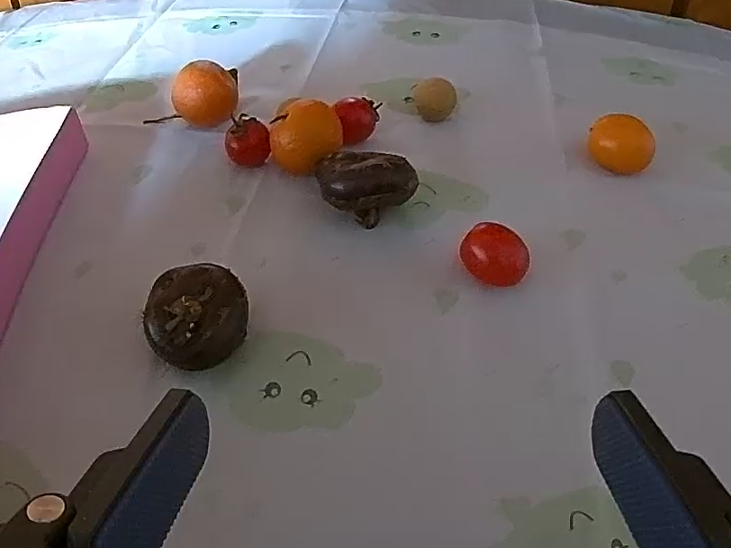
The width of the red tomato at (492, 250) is 0.03 m.
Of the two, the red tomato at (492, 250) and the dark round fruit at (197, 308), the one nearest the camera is the dark round fruit.
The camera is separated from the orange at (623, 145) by 0.29 m.
